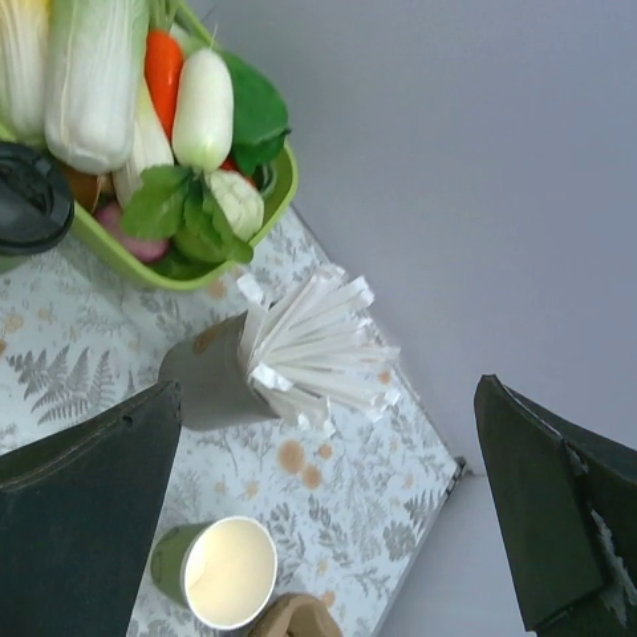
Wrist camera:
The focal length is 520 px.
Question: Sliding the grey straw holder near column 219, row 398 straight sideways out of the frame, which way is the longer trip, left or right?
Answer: right

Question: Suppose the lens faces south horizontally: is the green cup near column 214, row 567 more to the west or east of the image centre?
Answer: east

